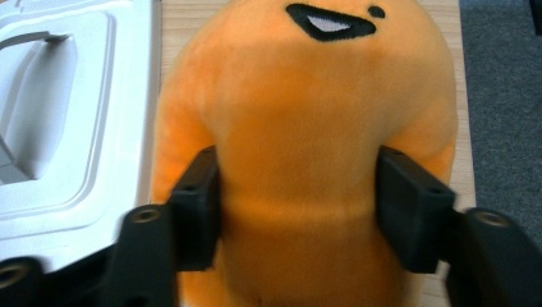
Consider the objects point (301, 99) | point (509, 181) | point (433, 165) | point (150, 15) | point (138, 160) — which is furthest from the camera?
point (509, 181)

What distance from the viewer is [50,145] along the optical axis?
0.195 metres

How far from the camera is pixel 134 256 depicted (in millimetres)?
53

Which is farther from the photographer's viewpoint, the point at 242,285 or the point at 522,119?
the point at 522,119

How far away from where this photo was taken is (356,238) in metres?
0.089

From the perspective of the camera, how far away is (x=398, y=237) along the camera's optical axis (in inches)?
3.08

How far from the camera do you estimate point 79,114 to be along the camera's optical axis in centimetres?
20.4

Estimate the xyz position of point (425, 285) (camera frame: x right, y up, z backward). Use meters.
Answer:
(0.070, -0.060, -0.125)

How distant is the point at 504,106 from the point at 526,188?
0.240 metres

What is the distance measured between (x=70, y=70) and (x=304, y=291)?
240 millimetres

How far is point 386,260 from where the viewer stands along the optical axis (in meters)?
0.092

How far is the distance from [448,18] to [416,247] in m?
0.191

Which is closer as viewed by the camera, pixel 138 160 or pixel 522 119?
pixel 138 160

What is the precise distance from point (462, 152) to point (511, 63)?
958mm

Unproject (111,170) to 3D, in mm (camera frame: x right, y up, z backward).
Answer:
(-106, -12, -185)

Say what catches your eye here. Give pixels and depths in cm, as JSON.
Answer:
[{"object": "plush toy", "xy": [307, 147], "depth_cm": 8.7}]

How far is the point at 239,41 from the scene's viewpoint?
9.4cm

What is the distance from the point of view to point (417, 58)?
0.094 metres
